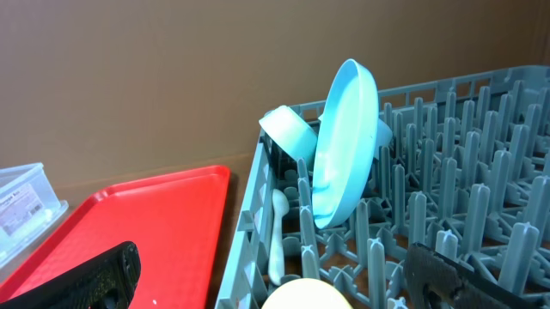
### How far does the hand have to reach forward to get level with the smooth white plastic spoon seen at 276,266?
around 0.139 m

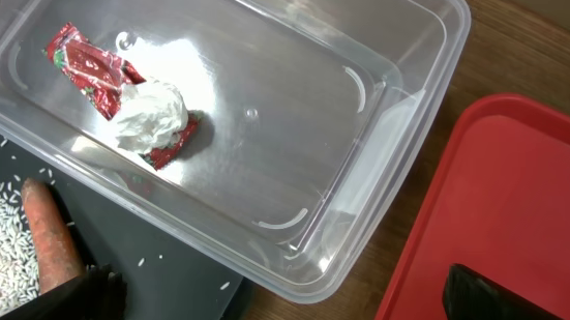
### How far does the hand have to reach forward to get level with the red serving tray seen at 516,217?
around 0.152 m

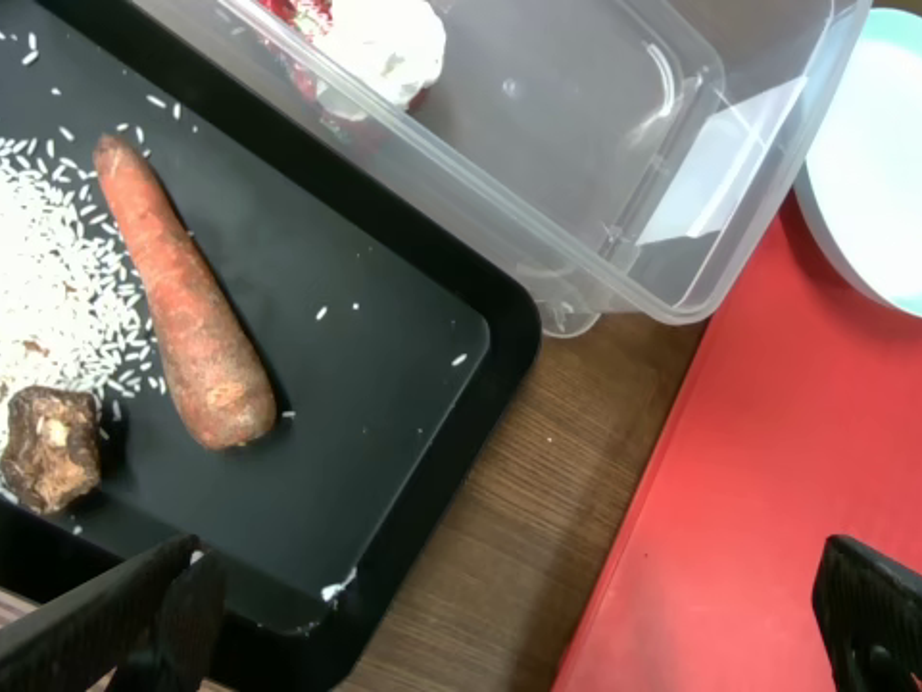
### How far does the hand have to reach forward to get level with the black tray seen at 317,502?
around 0.143 m

